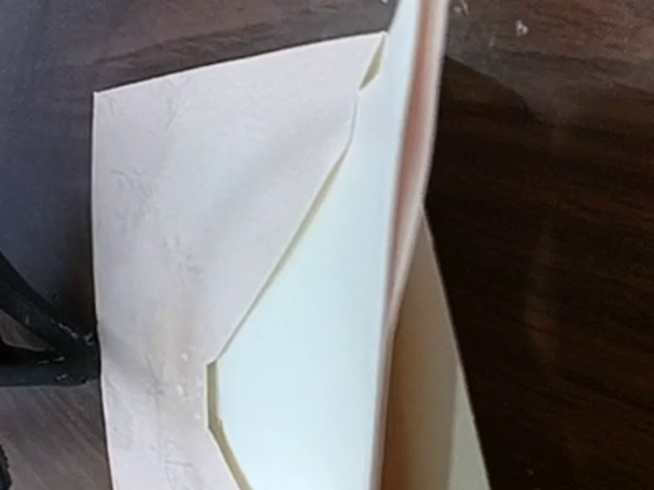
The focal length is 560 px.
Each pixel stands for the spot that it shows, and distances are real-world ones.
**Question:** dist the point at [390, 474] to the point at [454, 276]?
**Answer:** 4.0 cm.

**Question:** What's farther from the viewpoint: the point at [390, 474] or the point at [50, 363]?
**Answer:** The point at [50, 363].

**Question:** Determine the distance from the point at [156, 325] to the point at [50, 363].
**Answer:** 5.8 cm.

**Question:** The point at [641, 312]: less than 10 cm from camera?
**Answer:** Yes.

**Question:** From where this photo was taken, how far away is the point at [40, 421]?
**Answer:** 22.0 cm.

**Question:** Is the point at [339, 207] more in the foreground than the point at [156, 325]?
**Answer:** Yes.

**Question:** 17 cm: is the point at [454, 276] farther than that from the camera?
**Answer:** No.

